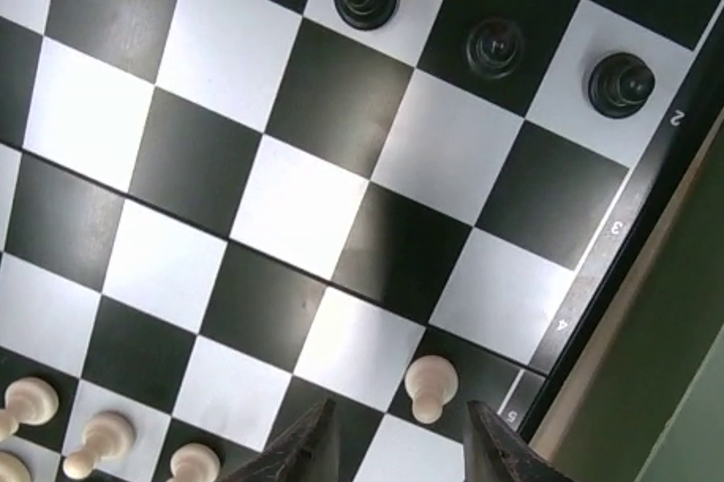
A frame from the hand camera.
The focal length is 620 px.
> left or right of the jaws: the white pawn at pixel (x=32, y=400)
Left
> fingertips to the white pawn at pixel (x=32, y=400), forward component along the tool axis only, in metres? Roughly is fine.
About 0.03 m
